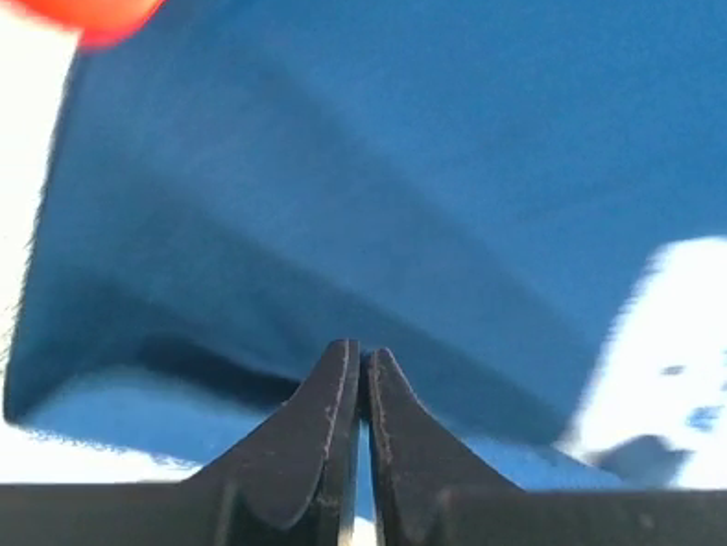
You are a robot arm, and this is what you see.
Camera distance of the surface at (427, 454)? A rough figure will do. Roughly 9 centimeters from the viewpoint.
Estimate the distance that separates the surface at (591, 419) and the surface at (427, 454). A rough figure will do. About 31 centimeters, straight-line.
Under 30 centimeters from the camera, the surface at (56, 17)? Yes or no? Yes.
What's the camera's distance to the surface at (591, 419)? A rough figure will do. It's 37 centimeters away.
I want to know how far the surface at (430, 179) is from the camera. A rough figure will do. I'd estimate 29 centimeters.
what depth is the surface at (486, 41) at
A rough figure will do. 27 centimeters or so.
